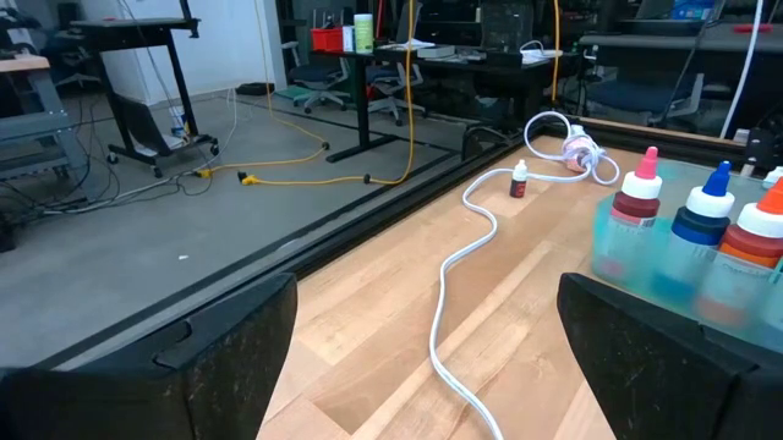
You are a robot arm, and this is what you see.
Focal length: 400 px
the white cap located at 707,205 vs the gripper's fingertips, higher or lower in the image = Higher.
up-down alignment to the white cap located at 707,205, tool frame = Down by 3.3 cm.
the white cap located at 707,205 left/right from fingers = Right by 22.8 cm.
